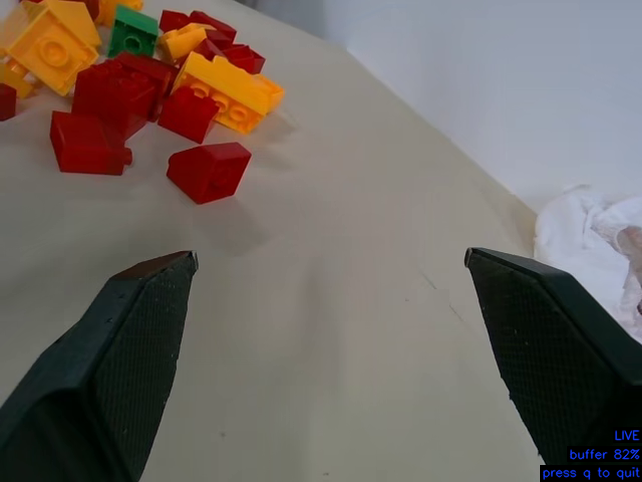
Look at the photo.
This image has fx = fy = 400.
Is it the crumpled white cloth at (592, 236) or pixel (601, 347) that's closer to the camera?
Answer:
pixel (601, 347)
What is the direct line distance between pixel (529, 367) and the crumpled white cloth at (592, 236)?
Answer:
0.444 meters
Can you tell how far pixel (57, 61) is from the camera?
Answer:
0.206 meters
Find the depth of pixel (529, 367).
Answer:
0.075 meters
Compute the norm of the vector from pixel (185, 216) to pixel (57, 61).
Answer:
0.105 meters
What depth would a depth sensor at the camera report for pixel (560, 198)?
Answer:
0.485 meters
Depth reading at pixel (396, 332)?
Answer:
0.221 meters
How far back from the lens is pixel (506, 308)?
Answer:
0.083 meters
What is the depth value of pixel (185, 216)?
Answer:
0.213 meters
